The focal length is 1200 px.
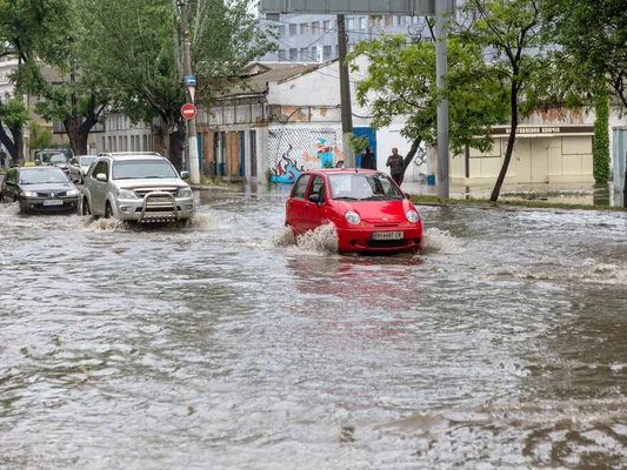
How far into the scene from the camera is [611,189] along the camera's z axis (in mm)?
46657

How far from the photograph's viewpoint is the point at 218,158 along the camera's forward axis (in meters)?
64.0

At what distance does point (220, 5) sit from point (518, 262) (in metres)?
37.5

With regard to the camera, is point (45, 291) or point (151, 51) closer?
point (45, 291)

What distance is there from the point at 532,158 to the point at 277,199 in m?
20.8

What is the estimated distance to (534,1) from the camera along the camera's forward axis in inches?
1289

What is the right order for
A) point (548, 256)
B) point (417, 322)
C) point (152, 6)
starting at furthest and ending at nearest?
point (152, 6) > point (548, 256) > point (417, 322)

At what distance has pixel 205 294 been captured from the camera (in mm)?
14876

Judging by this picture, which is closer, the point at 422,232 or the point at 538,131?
the point at 422,232

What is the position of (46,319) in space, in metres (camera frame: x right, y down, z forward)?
(-2.86, 0.90, 12.83)

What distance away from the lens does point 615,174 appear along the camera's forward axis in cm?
3824

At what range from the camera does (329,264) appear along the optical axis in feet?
60.5

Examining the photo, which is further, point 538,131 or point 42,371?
point 538,131

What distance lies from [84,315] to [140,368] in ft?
11.1

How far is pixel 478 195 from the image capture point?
4253 cm

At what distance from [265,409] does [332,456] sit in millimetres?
1370

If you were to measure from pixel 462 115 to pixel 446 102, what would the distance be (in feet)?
4.57

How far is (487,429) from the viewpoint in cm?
758

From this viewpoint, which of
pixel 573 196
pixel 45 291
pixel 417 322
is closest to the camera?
pixel 417 322

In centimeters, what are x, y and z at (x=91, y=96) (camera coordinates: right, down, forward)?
(-1287, -800, 6931)

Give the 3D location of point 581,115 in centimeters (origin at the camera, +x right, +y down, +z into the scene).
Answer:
(1312, -584, 5870)

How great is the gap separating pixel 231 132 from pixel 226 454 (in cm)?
5538

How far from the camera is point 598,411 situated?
8.00 m
